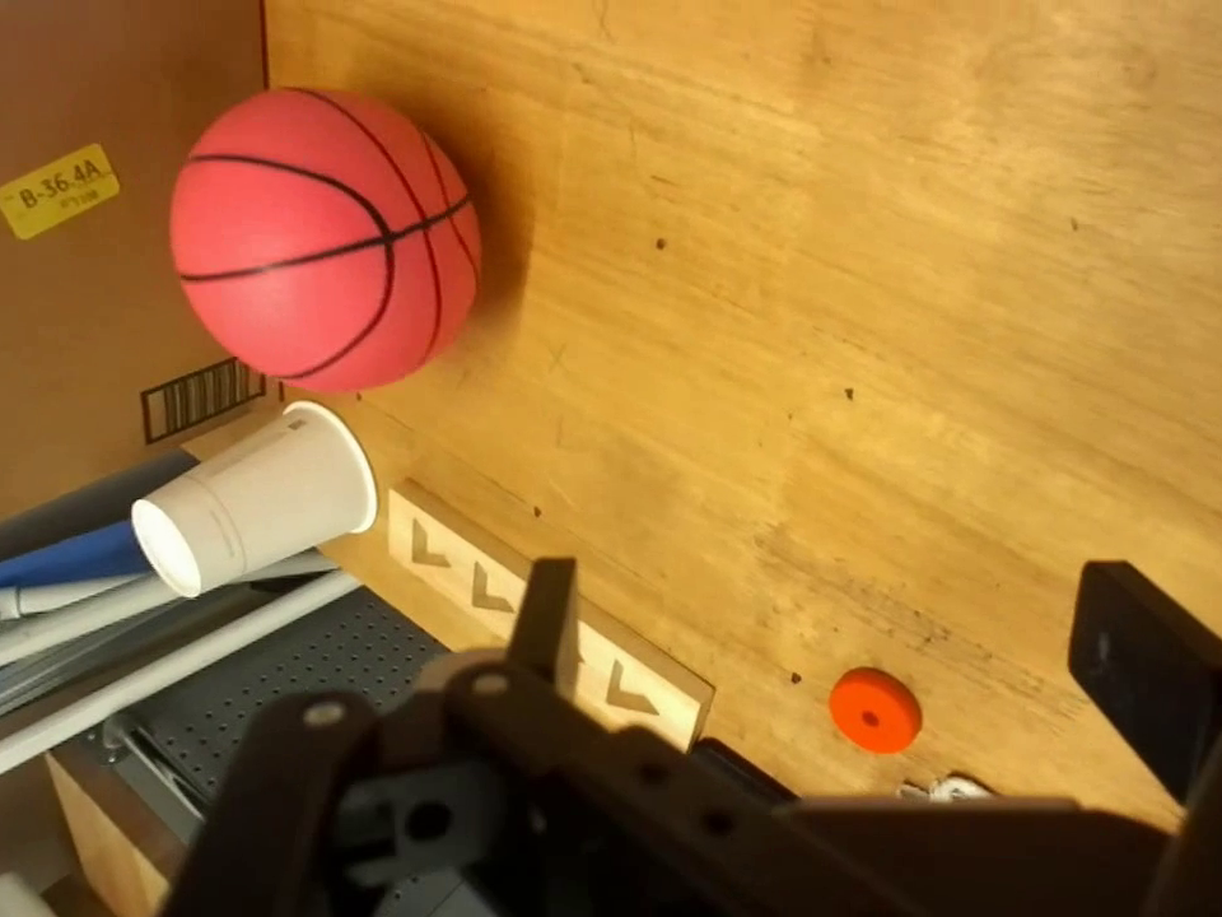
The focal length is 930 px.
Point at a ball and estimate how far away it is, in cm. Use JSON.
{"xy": [323, 224], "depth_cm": 32.9}
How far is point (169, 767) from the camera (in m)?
1.044
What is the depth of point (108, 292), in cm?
44.5
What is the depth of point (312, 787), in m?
0.094
